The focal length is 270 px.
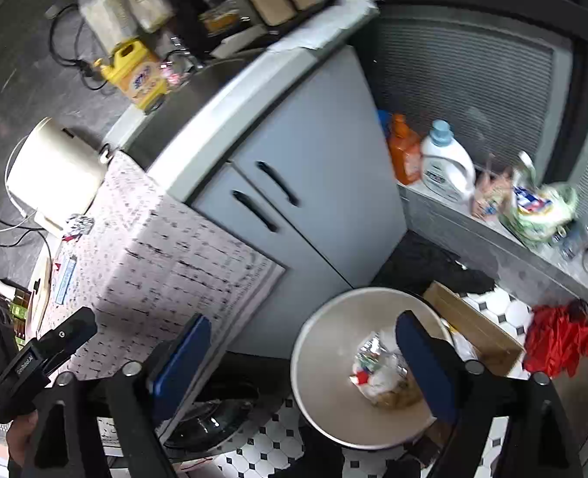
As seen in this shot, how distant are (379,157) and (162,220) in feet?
1.734

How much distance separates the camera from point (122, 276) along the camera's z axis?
0.314 m

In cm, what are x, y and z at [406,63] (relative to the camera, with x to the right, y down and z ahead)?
(26.1, -41.8, 49.0)

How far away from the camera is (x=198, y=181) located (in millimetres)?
343

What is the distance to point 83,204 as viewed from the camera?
492 mm

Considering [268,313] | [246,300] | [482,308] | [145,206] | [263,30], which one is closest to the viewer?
[145,206]

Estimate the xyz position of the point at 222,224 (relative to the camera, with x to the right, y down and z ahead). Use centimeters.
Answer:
(-11.5, -2.3, 41.6)

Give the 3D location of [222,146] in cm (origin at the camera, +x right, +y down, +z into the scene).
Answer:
(-9.8, -12.6, 34.1)

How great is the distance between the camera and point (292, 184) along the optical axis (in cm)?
48.0

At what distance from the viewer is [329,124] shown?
18.33 inches

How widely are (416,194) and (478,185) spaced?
0.219m

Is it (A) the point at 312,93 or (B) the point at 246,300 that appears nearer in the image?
(A) the point at 312,93

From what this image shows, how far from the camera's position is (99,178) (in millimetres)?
511

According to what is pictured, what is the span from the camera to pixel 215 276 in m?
0.431

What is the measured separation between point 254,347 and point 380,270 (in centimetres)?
59.6

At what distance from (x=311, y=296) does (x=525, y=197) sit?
0.611 metres

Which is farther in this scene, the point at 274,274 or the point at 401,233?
the point at 401,233

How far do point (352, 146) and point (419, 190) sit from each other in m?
0.322

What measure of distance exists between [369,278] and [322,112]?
26.34 inches

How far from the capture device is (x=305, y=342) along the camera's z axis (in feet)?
1.260

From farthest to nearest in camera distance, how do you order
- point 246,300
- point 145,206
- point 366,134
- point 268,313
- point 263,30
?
point 268,313
point 366,134
point 246,300
point 263,30
point 145,206

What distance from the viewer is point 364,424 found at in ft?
1.158

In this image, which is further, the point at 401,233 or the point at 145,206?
the point at 401,233
